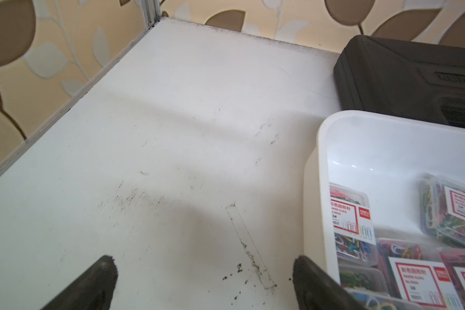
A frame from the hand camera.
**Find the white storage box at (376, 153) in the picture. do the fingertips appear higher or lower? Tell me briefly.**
The fingertips are lower in the picture.

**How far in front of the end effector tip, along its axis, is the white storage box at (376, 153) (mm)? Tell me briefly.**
138 mm more.

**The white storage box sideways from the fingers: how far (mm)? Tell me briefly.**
202 mm to the right, more or less.

